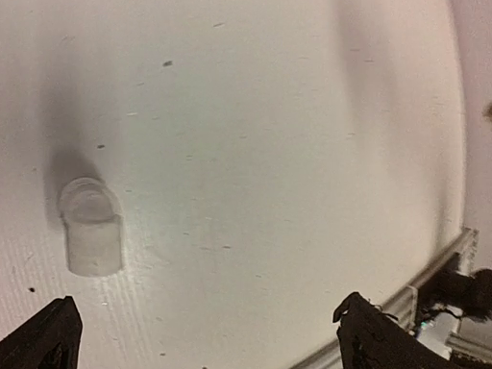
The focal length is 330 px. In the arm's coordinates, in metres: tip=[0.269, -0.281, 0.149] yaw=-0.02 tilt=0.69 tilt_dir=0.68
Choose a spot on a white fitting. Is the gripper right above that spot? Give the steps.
White fitting: pixel (87, 204)
Spot straight below the gripper: (103, 223)
Error right in the image ≈ -0.015 m
Error up in the image ≈ 0.019 m
Image right, in the arm's axes = (cos(yaw), sin(yaw)) = (cos(-0.02), sin(-0.02)) = (1.000, -0.020)
Image up, in the arm's axes = (-sin(yaw), cos(yaw)) = (0.020, 1.000)
Move = error right × image right + error up × image up = -0.015 × (1.000, -0.020) + 0.019 × (0.020, 1.000) = (-0.015, 0.019) m
New position = tip + move = (0.269, -0.281) + (-0.015, 0.019) = (0.254, -0.262) m
Distance to move = √((-0.015)² + 0.019²) = 0.024 m
Lined up (within 0.02 m)? 0.024 ≥ 0.02, so no
